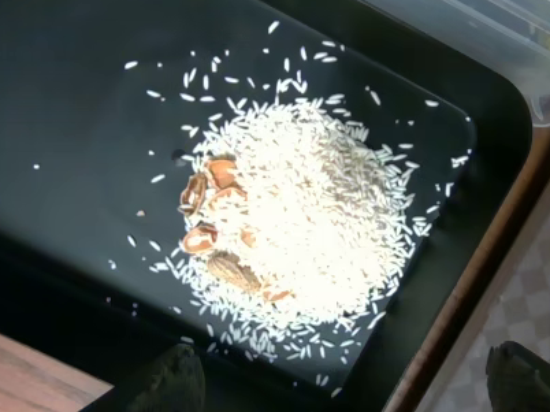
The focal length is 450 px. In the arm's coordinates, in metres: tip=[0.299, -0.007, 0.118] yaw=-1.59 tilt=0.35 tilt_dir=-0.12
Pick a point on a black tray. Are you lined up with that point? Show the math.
Black tray: pixel (29, 99)
Where the gripper would land: (330, 253)
Gap right in the image ≈ -0.142 m
Gap up in the image ≈ 0.073 m
Image right, in the arm's axes = (cos(yaw), sin(yaw)) = (cos(-1.59), sin(-1.59)) = (-0.019, -1.000)
Image up, in the arm's axes = (-sin(yaw), cos(yaw)) = (1.000, -0.019)
Move = gap right · image right + gap up · image up = -0.142 · (-0.019, -1.000) + 0.073 · (1.000, -0.019) = (0.076, 0.141) m
Target = tip + move = (0.299, -0.007) + (0.076, 0.141) = (0.375, 0.134) m
Length of the move = √(0.076² + 0.141²) = 0.160 m
Lined up (within 0.02 m)? 0.160 ≥ 0.02, so no
